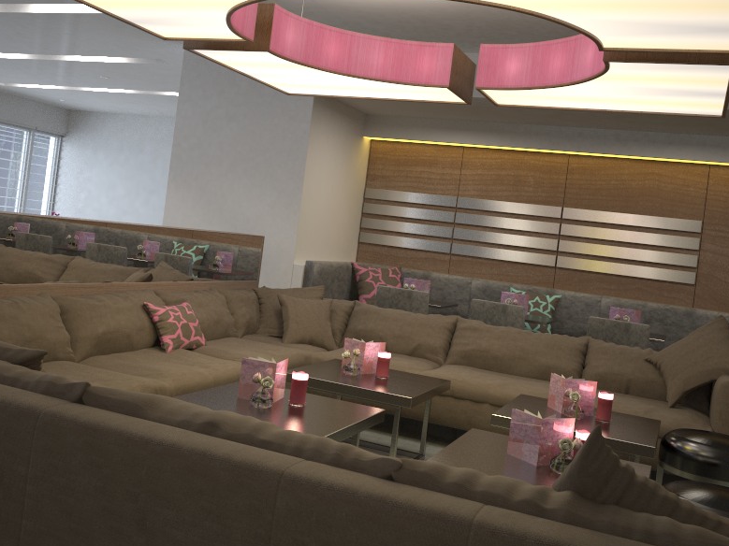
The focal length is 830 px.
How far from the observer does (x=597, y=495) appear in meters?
1.65

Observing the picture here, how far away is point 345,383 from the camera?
386 centimetres

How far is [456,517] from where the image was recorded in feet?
5.04

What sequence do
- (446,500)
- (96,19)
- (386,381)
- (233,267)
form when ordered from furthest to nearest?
(96,19), (233,267), (386,381), (446,500)

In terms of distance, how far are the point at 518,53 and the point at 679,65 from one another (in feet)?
3.11

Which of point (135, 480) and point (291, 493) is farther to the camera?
point (135, 480)

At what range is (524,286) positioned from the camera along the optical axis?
22.6ft

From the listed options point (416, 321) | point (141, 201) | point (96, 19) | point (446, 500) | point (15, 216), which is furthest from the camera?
point (141, 201)

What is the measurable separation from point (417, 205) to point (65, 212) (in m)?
7.57

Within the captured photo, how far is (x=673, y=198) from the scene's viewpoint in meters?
6.62

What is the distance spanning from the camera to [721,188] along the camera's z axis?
6496 mm

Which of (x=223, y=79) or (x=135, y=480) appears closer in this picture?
(x=135, y=480)

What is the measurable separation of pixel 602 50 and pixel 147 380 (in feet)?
7.32

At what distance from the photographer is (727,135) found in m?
6.25

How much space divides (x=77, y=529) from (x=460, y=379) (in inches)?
117

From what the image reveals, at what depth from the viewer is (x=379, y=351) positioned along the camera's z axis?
4.25 metres

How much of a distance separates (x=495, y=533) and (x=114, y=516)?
0.82 meters

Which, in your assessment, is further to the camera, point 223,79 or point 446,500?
point 223,79

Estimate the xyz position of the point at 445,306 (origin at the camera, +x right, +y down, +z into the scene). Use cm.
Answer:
(61, 25, 623)

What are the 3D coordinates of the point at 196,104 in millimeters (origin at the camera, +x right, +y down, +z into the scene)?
(-1385, -1396, 6731)

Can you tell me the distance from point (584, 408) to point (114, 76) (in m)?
6.87

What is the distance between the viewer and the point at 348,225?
7335 mm

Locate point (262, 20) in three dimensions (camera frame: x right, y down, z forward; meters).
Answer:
(-0.47, -1.17, 3.77)
